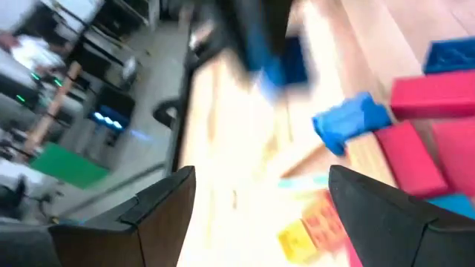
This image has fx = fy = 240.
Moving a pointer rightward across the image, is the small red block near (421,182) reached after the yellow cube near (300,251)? Yes
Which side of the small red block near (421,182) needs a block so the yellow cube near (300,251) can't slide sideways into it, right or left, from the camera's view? Left
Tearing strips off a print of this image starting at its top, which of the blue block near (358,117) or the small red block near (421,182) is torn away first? The blue block
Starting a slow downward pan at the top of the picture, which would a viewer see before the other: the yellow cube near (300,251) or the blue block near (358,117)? The blue block
